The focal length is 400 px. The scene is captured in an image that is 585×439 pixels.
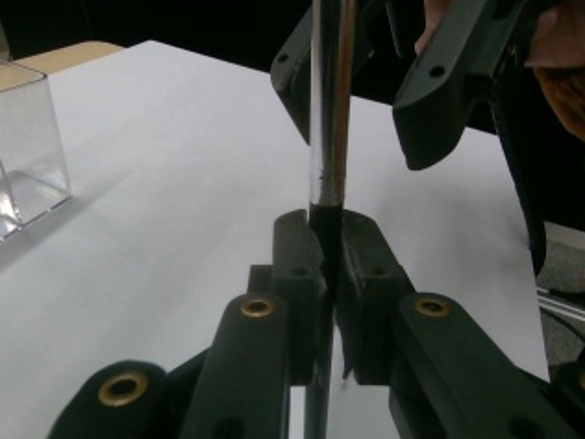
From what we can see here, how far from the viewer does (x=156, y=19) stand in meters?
1.12

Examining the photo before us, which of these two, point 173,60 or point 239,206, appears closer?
point 239,206

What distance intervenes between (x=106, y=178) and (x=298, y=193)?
0.15 m

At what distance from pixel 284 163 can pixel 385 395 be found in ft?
0.70

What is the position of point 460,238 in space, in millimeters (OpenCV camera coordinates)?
(128, 14, 308)

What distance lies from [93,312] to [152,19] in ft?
3.75

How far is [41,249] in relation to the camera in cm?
23.4

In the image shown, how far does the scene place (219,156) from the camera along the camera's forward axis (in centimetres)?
34.8

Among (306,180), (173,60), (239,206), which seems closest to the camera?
(239,206)

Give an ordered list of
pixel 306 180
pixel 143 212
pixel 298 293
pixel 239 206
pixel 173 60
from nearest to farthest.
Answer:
1. pixel 298 293
2. pixel 143 212
3. pixel 239 206
4. pixel 306 180
5. pixel 173 60

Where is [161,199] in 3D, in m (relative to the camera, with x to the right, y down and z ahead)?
(-0.095, -0.015, 0.290)

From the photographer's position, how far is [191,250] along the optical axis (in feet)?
0.83

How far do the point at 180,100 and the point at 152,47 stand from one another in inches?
6.86

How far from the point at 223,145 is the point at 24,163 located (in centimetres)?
16.8

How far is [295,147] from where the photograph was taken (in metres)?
0.38

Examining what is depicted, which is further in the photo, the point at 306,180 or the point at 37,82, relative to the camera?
the point at 306,180

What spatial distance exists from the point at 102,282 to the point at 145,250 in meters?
0.03

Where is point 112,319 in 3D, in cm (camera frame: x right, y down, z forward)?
(-9.4, 5.2, 20.6)

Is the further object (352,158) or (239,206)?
(352,158)

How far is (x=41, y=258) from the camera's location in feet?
0.75

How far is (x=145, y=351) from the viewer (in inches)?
7.70

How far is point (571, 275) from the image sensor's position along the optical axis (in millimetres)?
1385

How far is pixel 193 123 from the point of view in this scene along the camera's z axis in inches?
15.17
